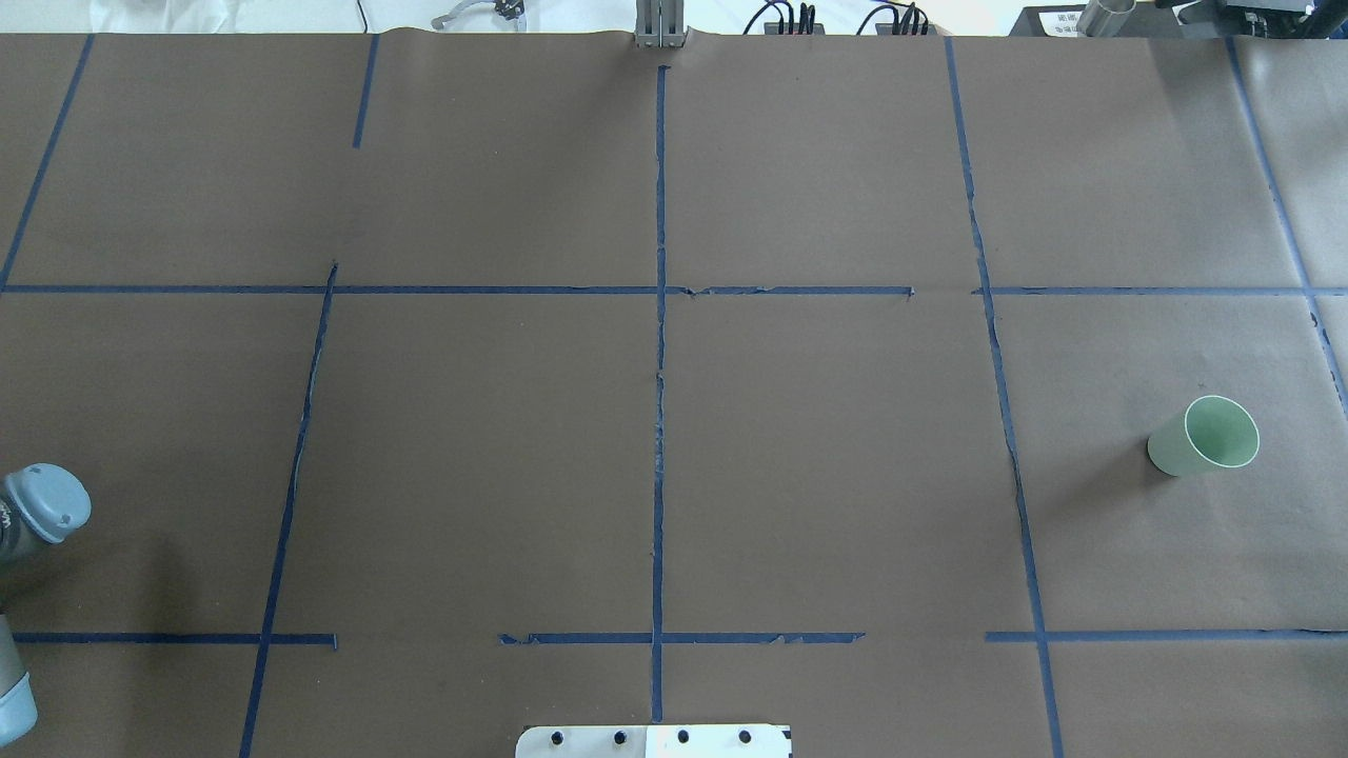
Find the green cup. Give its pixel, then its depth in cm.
(1216, 431), 79.7 cm
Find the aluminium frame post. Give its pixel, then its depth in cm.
(658, 23), 99.1 cm
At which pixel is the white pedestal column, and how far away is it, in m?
(597, 740), 0.708 m
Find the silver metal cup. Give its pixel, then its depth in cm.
(1099, 18), 107.5 cm
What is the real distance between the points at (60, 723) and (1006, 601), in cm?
95.1
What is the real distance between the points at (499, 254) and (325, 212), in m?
0.231
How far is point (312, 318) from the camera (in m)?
0.884
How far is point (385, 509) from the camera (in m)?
0.800
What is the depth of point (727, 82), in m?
1.015
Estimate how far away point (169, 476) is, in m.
0.815
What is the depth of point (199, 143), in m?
0.971
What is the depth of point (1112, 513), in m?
0.803
